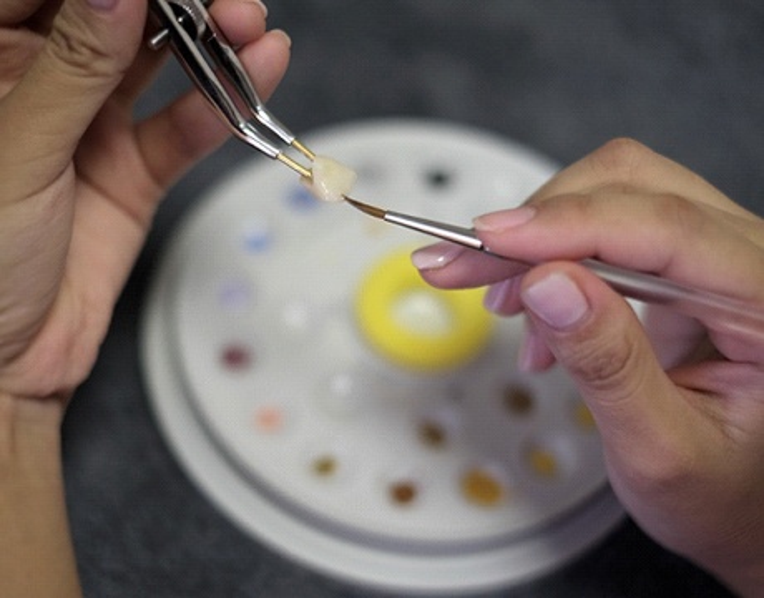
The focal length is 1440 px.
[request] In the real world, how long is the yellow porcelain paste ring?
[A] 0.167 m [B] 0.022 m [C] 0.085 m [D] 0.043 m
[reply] [D]
